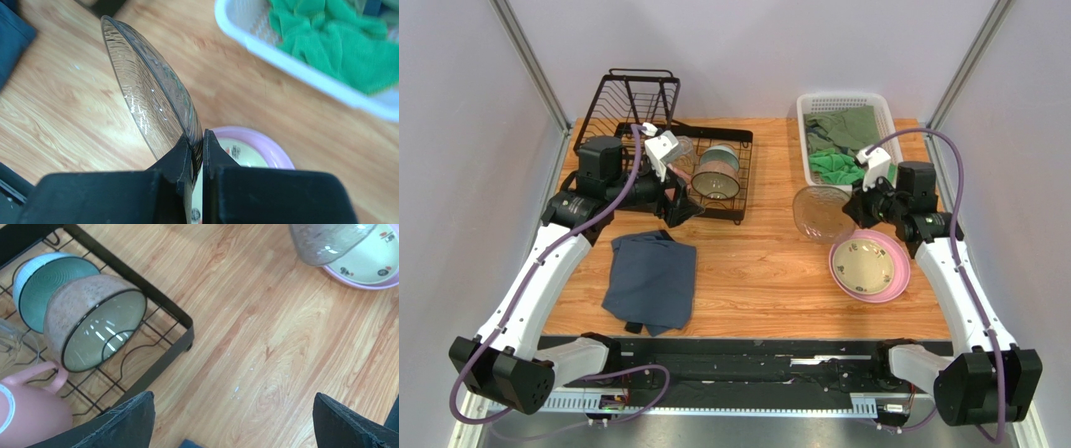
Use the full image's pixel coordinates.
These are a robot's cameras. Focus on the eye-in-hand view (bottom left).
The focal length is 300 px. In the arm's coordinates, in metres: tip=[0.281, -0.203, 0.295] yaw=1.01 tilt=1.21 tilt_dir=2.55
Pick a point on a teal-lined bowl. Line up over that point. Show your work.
Teal-lined bowl: pixel (47, 280)
Spot straight below the gripper: (219, 445)
Error right in the image ≈ -0.206 m
Error up in the image ≈ 0.173 m
Image right, in the arm's axes = (cos(yaw), sin(yaw)) = (cos(1.01), sin(1.01)) = (0.532, 0.847)
Image up, in the arm's axes = (-sin(yaw), cos(yaw)) = (-0.847, 0.532)
Move = error right × image right + error up × image up = -0.206 × (0.532, 0.847) + 0.173 × (-0.847, 0.532) = (-0.256, -0.082) m
New position = tip + move = (0.281, -0.203) + (-0.256, -0.082) = (0.025, -0.285) m
Length of the move = √((-0.256)² + (-0.082)²) = 0.269 m
Lined up to begin with (within 0.02 m)? 0.269 ≥ 0.02, so no
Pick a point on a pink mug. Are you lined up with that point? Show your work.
Pink mug: pixel (9, 414)
Spot straight below the gripper: (219, 445)
Error right in the image ≈ -0.199 m
Error up in the image ≈ 0.013 m
Image right, in the arm's axes = (cos(yaw), sin(yaw)) = (cos(1.01), sin(1.01)) = (0.532, 0.847)
Image up, in the arm's axes = (-sin(yaw), cos(yaw)) = (-0.847, 0.532)
Move = error right × image right + error up × image up = -0.199 × (0.532, 0.847) + 0.013 × (-0.847, 0.532) = (-0.117, -0.162) m
New position = tip + move = (0.281, -0.203) + (-0.117, -0.162) = (0.164, -0.365) m
Length of the move = √((-0.117)² + (-0.162)²) = 0.200 m
Lined up (within 0.02 m)? 0.200 ≥ 0.02, so no
